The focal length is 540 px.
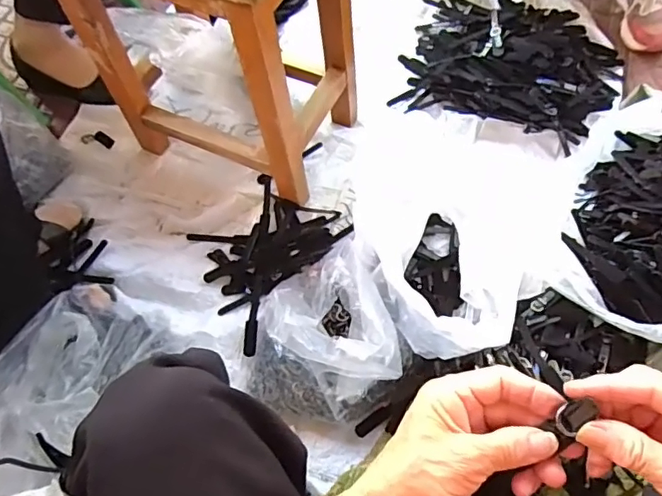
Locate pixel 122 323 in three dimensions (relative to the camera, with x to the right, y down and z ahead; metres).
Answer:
(-0.279, 0.106, 0.752)

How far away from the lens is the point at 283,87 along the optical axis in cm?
68.2

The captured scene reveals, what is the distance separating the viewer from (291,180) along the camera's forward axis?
0.82 m

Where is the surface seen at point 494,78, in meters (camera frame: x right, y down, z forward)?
(0.273, -0.279, 0.898)

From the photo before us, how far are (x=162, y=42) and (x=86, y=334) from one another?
0.43 m

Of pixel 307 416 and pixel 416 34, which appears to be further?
pixel 416 34

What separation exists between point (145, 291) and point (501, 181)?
579 millimetres

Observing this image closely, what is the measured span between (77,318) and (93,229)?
23.4cm

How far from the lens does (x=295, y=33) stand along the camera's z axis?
1049 mm

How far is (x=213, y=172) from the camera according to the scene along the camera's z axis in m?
0.92

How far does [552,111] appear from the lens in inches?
34.10

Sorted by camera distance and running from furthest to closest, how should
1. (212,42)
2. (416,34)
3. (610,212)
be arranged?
(416,34)
(212,42)
(610,212)

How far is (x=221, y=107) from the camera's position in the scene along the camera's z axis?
997 mm

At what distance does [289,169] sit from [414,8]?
49.0 cm

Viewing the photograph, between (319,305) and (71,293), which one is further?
(71,293)

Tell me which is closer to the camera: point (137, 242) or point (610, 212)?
point (610, 212)

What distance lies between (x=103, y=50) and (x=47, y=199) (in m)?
0.27

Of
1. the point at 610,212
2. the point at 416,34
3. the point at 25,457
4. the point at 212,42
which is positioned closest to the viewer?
the point at 25,457

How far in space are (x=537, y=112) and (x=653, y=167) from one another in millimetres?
203

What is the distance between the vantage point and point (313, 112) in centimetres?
81.0

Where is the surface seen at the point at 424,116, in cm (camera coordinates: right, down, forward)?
(16.6, -22.4, 94.0)

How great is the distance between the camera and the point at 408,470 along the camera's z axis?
0.871ft

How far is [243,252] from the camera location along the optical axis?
845 mm
